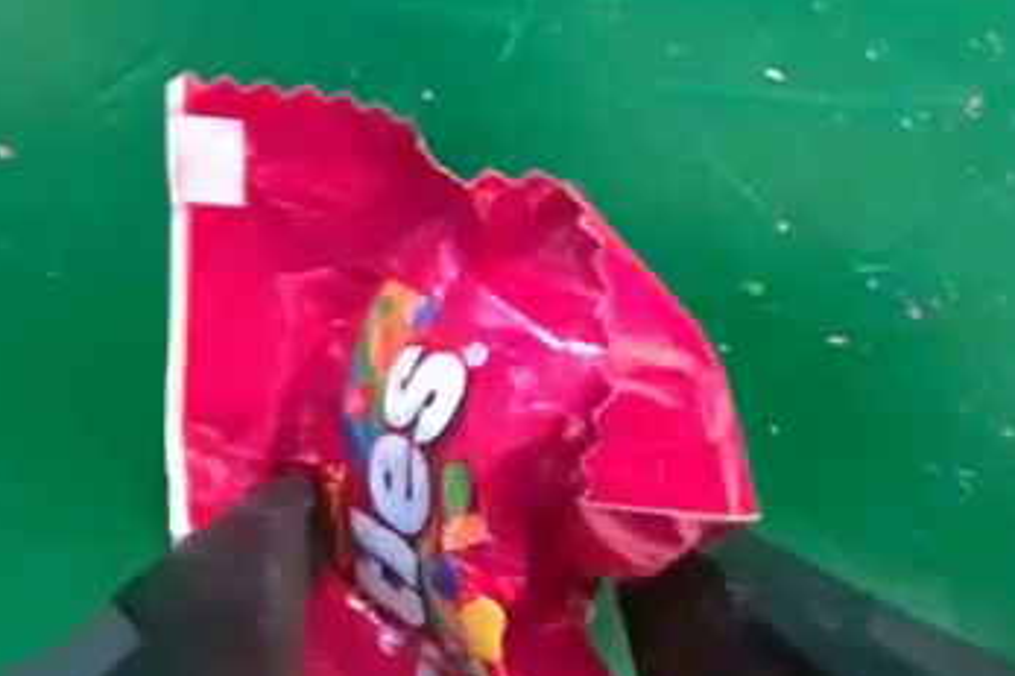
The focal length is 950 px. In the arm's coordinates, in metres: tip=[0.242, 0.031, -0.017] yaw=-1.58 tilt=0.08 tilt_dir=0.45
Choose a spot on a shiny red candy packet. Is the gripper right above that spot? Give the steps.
Shiny red candy packet: pixel (440, 349)
Spot straight below the gripper: (488, 534)
Offset right in the picture ≈ -0.006 m
Offset up in the picture ≈ 0.026 m
Picture right, in the arm's axes = (cos(yaw), sin(yaw)) = (cos(-1.58), sin(-1.58)) = (-0.009, -1.000)
Picture up, in the arm's axes = (-sin(yaw), cos(yaw)) = (1.000, -0.009)
Move = offset right × picture right + offset up × picture up = -0.006 × (-0.009, -1.000) + 0.026 × (1.000, -0.009) = (0.026, 0.006) m
Goal = tip + move = (0.242, 0.031) + (0.026, 0.006) = (0.268, 0.037) m
Length of the move = √(0.026² + 0.006²) = 0.027 m
Lined up (within 0.02 m)? 0.027 ≥ 0.02, so no
